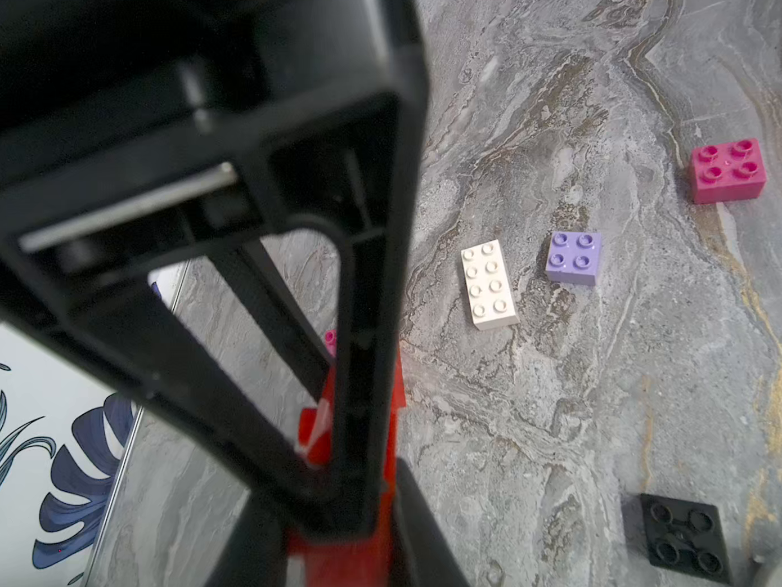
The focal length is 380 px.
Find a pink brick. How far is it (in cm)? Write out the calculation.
Pixel: (728, 173)
Edges: (724, 143), (731, 200)
Size in the image = √((731 - 724)² + (200 - 143)²) = 57 px
Physical size ≈ 3.6 cm
Distance from the camera = focal length · physical size / size in the image = 380 · 3.6 / 57 = 24.0 cm
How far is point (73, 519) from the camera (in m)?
0.498
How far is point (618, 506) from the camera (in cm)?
22.8
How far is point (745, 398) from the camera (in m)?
0.216
